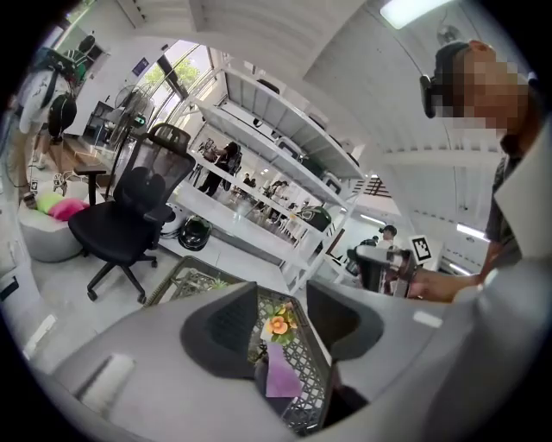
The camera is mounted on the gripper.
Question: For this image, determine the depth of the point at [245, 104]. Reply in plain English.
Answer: The camera depth at the point at [245, 104] is 4.0 feet.

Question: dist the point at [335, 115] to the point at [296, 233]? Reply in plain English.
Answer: Measured point to point, the point at [335, 115] and the point at [296, 233] are 11.8 feet apart.

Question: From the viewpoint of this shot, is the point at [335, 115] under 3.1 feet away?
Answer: no

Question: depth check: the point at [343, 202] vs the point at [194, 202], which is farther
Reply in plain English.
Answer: Seen from the camera, of the point at [343, 202] and the point at [194, 202] the further one is the point at [343, 202].

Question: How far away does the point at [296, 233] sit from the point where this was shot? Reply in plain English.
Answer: The depth of the point at [296, 233] is 14.8 feet.

